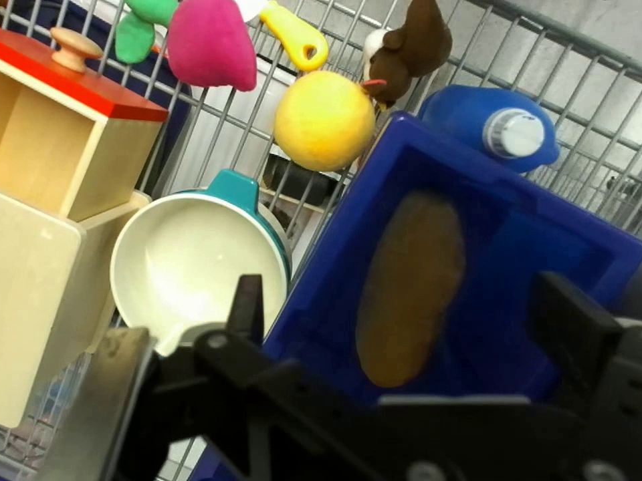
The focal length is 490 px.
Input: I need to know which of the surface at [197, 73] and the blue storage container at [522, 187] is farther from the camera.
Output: The surface at [197, 73].
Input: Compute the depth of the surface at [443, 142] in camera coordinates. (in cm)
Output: 22.8 cm.
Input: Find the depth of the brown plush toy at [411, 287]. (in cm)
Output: 31.9 cm.
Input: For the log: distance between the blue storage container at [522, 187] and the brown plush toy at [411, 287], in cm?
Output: 11.0 cm.
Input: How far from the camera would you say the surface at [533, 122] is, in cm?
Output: 23.3 cm.
